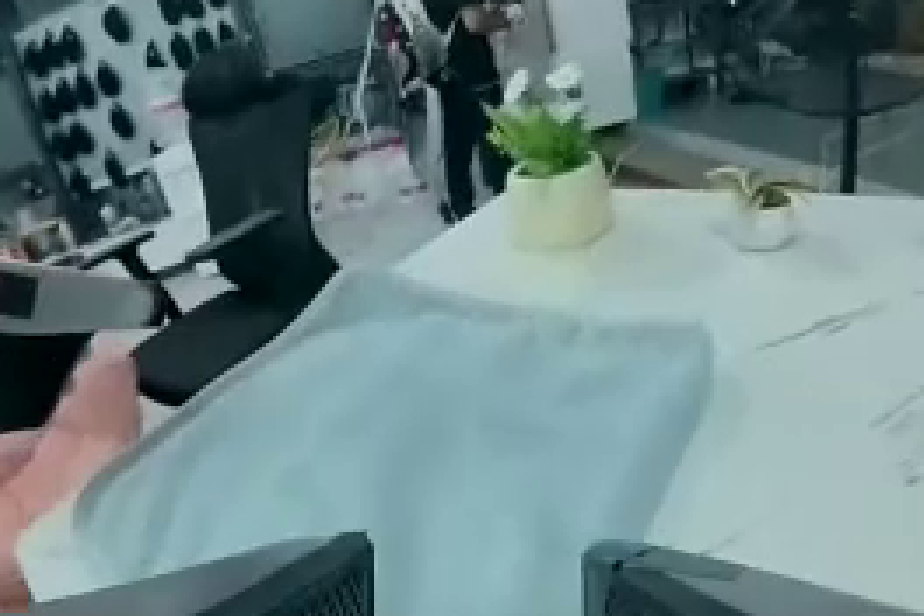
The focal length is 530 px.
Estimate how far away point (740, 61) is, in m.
3.568
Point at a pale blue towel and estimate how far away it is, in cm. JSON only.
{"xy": [488, 442], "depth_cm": 29.6}
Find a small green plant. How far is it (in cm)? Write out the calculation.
Position in the image: (540, 138)
Endpoints: (534, 87), (548, 177)
Apparent size = √((548 - 534)² + (177 - 87)²) = 91 px
True size ≈ 9.0 cm
Depth = focal length × true size / apparent size = 530 × 9.0 / 91 = 52.4 cm
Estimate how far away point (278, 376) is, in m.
0.393
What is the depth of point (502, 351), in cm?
36.8
